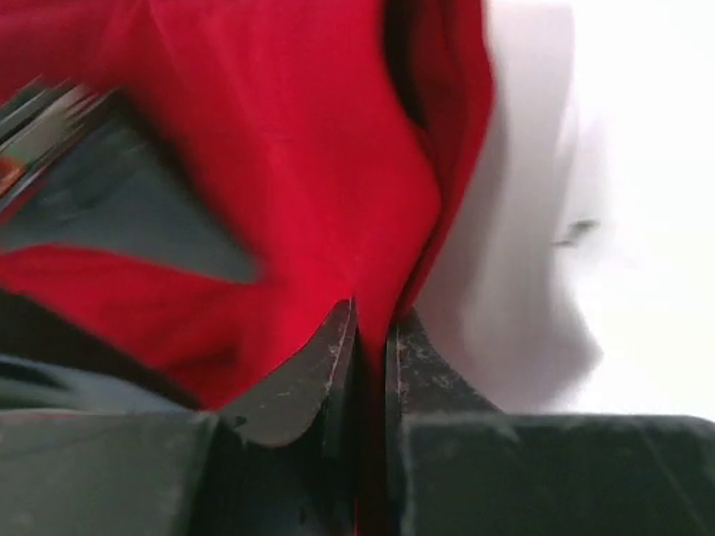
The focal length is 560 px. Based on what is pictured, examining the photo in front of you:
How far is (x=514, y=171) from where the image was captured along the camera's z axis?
0.173 m

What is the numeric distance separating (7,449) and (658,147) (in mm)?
164

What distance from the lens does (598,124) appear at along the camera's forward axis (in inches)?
6.17

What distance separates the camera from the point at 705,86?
14.1cm

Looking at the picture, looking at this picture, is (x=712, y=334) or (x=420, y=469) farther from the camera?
(x=712, y=334)

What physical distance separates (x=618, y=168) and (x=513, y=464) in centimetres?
15.0

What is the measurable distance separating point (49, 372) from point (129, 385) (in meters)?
0.022

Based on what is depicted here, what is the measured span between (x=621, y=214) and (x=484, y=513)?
0.153m

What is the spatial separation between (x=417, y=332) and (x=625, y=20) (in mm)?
107

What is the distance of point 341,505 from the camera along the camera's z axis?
0.264 feet

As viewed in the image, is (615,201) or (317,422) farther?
(615,201)

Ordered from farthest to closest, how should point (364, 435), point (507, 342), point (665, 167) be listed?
point (507, 342), point (665, 167), point (364, 435)

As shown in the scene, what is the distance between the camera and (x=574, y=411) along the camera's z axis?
0.612 ft

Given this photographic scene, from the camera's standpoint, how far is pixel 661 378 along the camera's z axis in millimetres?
169

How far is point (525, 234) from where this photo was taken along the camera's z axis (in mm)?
178

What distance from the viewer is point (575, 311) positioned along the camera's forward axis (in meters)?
0.176

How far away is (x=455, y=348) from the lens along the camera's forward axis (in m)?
0.202

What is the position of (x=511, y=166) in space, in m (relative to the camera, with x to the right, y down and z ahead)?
(0.049, -0.033, 0.173)

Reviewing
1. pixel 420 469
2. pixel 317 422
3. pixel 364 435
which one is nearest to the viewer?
pixel 420 469

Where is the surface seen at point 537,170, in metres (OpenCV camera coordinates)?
(0.057, -0.031, 0.169)

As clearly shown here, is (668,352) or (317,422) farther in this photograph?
(668,352)

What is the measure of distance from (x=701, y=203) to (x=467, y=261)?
7.5cm

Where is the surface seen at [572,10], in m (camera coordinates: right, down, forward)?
(0.061, -0.074, 0.151)
